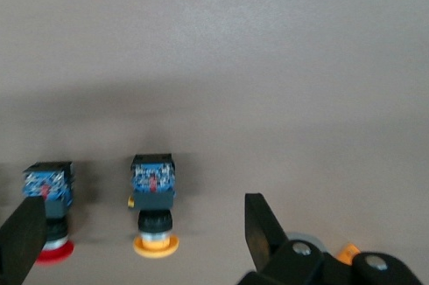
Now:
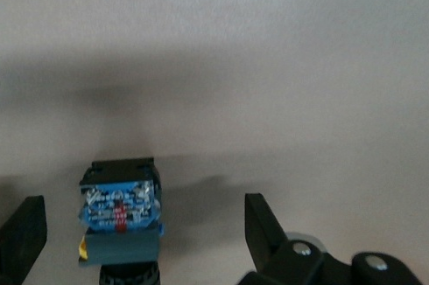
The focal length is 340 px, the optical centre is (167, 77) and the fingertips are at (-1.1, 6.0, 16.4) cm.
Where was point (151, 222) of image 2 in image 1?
[169, 187]
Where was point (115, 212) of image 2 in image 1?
[150, 180]
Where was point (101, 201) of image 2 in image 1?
[143, 174]
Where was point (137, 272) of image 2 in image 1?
[160, 215]
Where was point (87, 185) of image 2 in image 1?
[135, 164]
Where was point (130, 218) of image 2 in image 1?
[158, 184]
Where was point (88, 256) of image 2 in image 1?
[134, 204]
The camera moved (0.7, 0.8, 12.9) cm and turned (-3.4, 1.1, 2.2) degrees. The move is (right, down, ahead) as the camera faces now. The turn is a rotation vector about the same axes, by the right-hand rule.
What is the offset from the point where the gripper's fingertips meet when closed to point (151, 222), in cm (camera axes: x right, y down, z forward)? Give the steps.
In image 1: (169, 187)
Lens distortion: small
Without the rotation = (169, 187) rotated by (3.4, -1.1, -2.2) degrees = (166, 165)
Parallax in y = 165 - 222 = -57 px
Pixels from centre = 165 - 77 = 88 px
Depth = (focal length * move down - pixels from centre * move ahead) / parallax = (340 * 0.8 - 88 * 12.9) / (-57) = (272 - 1135.2) / (-57) = -863.2 / (-57) = 15.1 cm
Right of the camera = (x - centre x) * depth / focal length = (151 - 167) * 15.1 / 340 = -0.7 cm
Down from the camera = (y - centre y) * depth / focal length = (222 - 77) * 15.1 / 340 = 6.4 cm
Offset = (right, down, depth) - fingertips = (-0.7, 6.4, 15.1) - (-1.1, 6.0, 16.4) = (0.4, 0.4, -1.3) cm
Between the fingers? yes
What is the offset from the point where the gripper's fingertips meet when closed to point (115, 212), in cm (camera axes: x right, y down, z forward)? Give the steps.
In image 1: (150, 180)
Lens distortion: small
Without the rotation = (150, 180) rotated by (3.4, -1.1, -2.2) degrees = (147, 159)
Parallax in y = 159 - 212 = -53 px
Pixels from centre = 159 - 77 = 82 px
Depth = (focal length * move down - pixels from centre * move ahead) / parallax = (340 * 0.8 - 82 * 12.9) / (-53) = (272 - 1057.8) / (-53) = -785.8 / (-53) = 14.8 cm
Right of the camera = (x - centre x) * depth / focal length = (115 - 167) * 14.8 / 340 = -2.3 cm
Down from the camera = (y - centre y) * depth / focal length = (212 - 77) * 14.8 / 340 = 5.9 cm
Offset = (right, down, depth) - fingertips = (-2.3, 5.9, 14.8) - (-1.1, 6.0, 16.4) = (-1.2, -0.1, -1.6) cm
Between the fingers? yes
